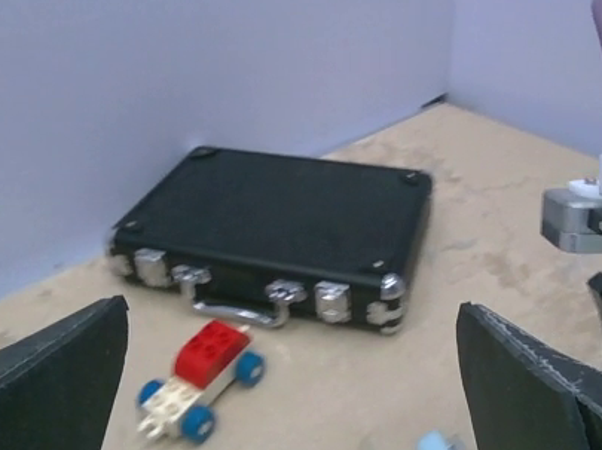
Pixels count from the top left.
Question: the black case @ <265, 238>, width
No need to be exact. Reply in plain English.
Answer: Side to side, the width of the black case @ <265, 238> is about 0.30 meters.

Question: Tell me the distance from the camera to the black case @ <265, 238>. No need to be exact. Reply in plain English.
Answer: In this image, the depth of the black case @ <265, 238> is roughly 0.55 meters.

